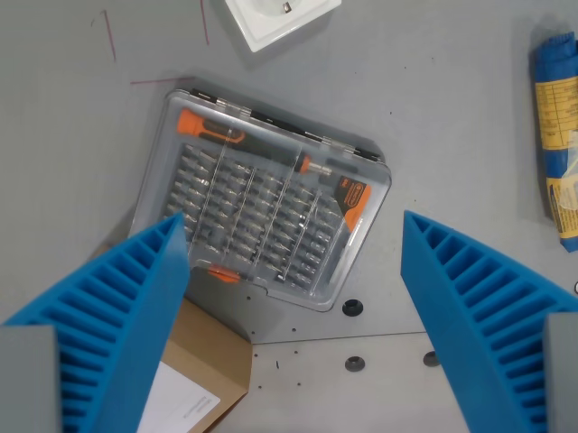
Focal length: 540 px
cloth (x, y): No cloth in view
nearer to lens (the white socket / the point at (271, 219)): The white socket
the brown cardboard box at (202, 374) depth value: 42.1 cm
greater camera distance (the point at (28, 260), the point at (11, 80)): The point at (28, 260)
